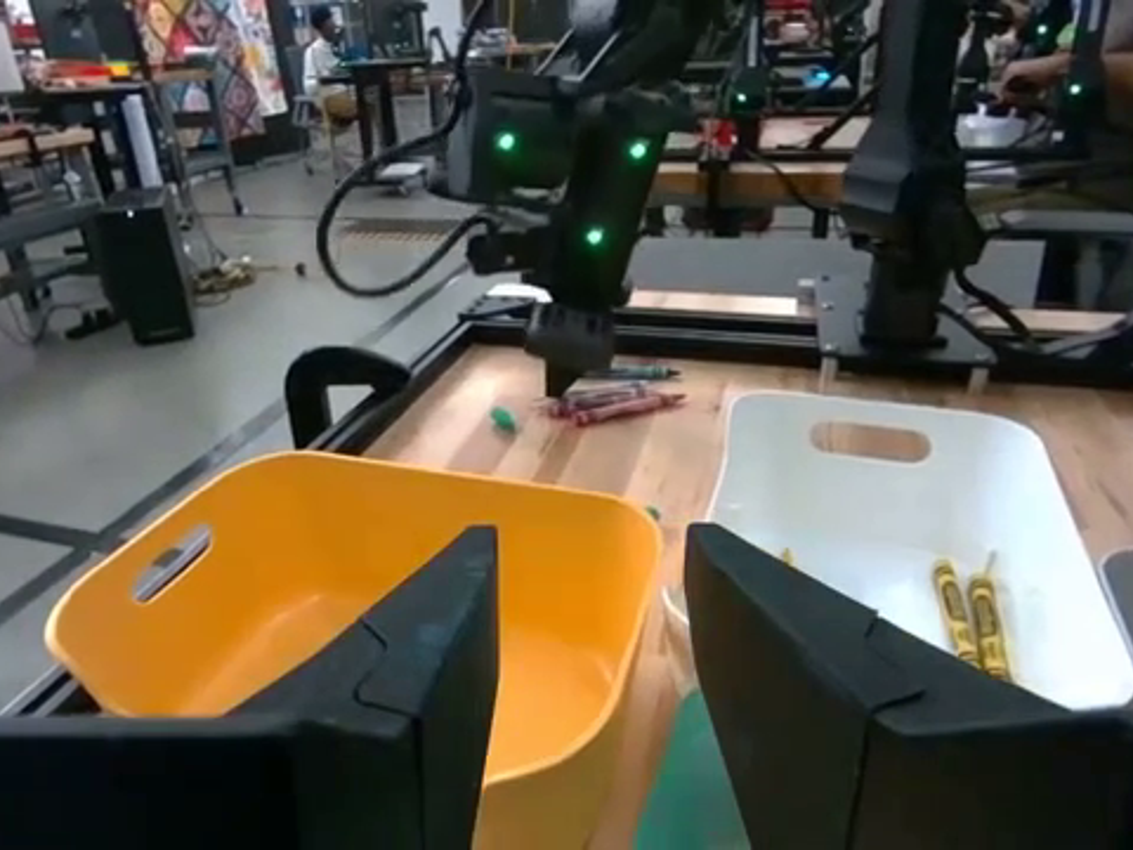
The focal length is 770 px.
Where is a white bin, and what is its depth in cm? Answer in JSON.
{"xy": [1056, 511], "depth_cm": 30.1}
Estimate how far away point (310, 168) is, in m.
5.92
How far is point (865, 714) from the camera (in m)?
0.06
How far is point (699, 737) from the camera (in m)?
0.27
